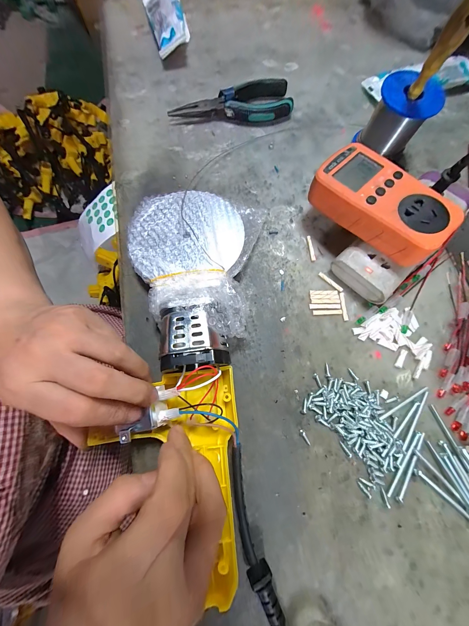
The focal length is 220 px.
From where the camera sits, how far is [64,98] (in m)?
0.94

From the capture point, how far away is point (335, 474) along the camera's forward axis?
0.20 m

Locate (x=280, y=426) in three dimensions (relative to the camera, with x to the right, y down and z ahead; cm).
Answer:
(4.3, 10.4, 20.6)

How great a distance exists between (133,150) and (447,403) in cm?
44.6

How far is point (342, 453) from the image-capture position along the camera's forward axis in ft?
0.66

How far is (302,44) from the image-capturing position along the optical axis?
13.65 inches

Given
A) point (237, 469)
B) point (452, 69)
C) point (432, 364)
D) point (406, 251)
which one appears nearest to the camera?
point (237, 469)

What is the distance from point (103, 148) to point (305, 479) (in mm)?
1434

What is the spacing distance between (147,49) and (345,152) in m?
0.34

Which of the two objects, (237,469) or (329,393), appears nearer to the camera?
(237,469)

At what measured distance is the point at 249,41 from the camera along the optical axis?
341 millimetres

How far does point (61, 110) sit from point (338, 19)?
1.16m

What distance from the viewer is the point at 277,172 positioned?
282 mm

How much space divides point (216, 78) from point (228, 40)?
0.08m

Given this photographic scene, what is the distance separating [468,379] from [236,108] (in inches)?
15.79

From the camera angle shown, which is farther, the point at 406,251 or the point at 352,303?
the point at 352,303

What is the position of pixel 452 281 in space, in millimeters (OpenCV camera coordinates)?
(242, -35, 249)

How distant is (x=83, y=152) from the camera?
1.01m

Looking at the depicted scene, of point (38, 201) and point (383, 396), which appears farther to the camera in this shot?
point (38, 201)

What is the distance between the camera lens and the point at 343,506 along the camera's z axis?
0.19 metres

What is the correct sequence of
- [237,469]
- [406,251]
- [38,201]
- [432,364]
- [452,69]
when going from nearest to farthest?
1. [237,469]
2. [406,251]
3. [432,364]
4. [452,69]
5. [38,201]

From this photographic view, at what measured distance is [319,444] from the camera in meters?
0.20

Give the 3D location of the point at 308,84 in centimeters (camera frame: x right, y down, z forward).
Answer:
(10.8, -32.9, 32.5)
